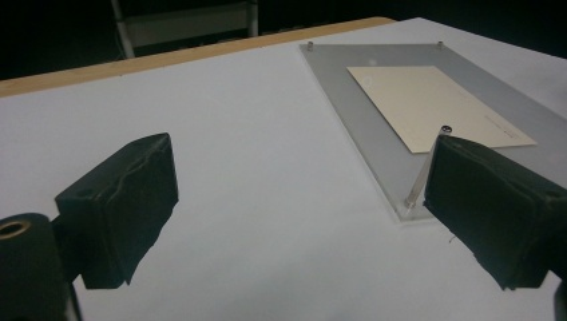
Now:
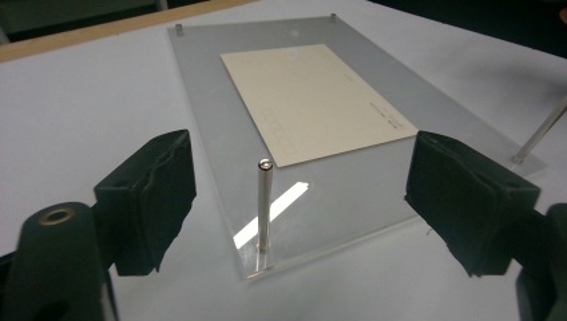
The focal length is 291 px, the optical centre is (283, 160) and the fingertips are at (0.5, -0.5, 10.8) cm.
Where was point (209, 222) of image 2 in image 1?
[363, 184]
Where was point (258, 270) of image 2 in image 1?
[408, 219]
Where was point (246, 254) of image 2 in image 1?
[398, 206]
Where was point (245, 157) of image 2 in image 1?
[383, 143]
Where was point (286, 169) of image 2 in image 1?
[417, 155]
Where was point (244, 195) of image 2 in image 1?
[388, 169]
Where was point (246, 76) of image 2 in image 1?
[372, 85]
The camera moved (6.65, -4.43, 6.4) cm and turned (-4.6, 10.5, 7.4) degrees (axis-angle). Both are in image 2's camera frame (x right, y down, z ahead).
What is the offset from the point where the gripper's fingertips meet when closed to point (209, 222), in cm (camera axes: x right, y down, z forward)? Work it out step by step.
Same point in image 1: (363, 184)
Lens distortion: small
Corrected for the turn = (363, 184) rotated by (4.6, -10.5, -7.4) degrees = (309, 153)
Parallax in x = 309 - 209 = 100 px
Pixels from centre = 309 - 283 = 26 px
Depth = (focal length * move right - pixels from centre * move ahead) / parallax = (291 * 6.65 - 26 * 6.4) / 100 = (1935.15 - 166.4) / 100 = 1768.75 / 100 = 17.7 cm
Right of the camera = (x - centre x) * depth / focal length = (209 - 283) * 17.7 / 291 = -4.5 cm
Down from the camera = (y - centre y) * depth / focal length = (222 - 160) * 17.7 / 291 = 3.8 cm
From the fingertips = (right, down, depth) - fingertips = (-4.5, 3.8, 17.7) - (0.5, -0.5, 10.8) = (-5.0, 4.3, 6.9) cm
Between the fingers? no
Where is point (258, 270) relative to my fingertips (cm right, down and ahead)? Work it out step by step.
Same point in image 1: (408, 219)
Lens distortion: small
Corrected for the turn = (408, 219) rotated by (4.6, -10.5, -7.4) degrees = (352, 180)
Parallax in x = 352 - 258 = 94 px
Pixels from centre = 352 - 283 = 69 px
Depth = (focal length * move right - pixels from centre * move ahead) / parallax = (291 * 6.65 - 69 * 6.4) / 94 = (1935.15 - 441.6) / 94 = 1493.55 / 94 = 15.9 cm
Right of the camera = (x - centre x) * depth / focal length = (258 - 283) * 15.9 / 291 = -1.4 cm
Down from the camera = (y - centre y) * depth / focal length = (270 - 160) * 15.9 / 291 = 6.0 cm
From the fingertips = (right, down, depth) - fingertips = (-1.4, 6.0, 15.9) - (0.5, -0.5, 10.8) = (-1.9, 6.5, 5.1) cm
Between the fingers? no
